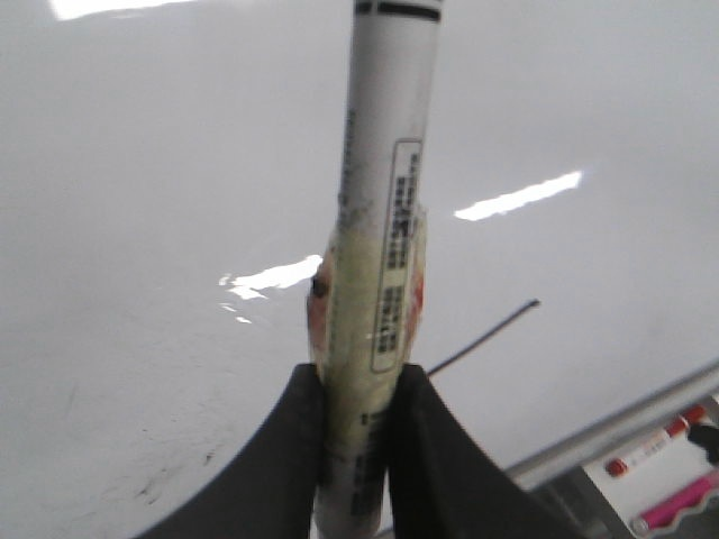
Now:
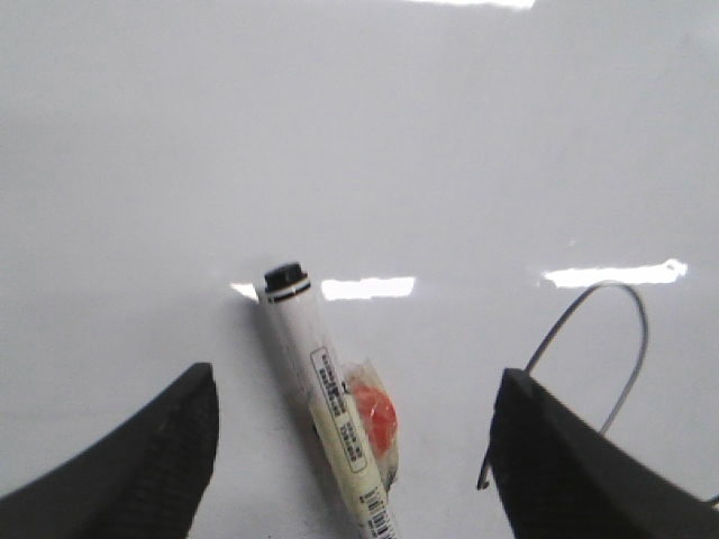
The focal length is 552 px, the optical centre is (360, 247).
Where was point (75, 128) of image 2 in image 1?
out of view
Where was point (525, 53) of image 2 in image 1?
[270, 33]
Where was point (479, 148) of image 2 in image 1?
[254, 109]
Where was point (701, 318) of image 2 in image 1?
[458, 192]
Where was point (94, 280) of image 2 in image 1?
out of view
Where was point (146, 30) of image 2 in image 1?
out of view
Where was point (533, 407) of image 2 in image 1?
on the gripper
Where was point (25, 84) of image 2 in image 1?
out of view
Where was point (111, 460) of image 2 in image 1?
on the gripper
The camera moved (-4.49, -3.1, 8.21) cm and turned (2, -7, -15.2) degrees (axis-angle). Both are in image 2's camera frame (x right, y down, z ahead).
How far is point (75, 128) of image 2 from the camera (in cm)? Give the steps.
Same point in image 1: out of view, so can't triangulate
Depth by eye: about 17.0 cm
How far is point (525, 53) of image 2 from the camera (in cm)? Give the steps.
Same point in image 1: (270, 33)
Lens distortion: small
Corrected for the turn = (270, 33) rotated by (-2, 7, 15.2) degrees = (394, 49)
Disparity in x = 394 - 525 = -131 px
Pixels from centre = 394 - 360 = 34 px
Depth = (focal length * move right - pixels from centre * move ahead) / disparity = (552 * (-4.49) - 34 * 8.21) / (-131) = (-2478.48 - 279.14) / (-131) = -2757.62 / (-131) = 21.1 cm
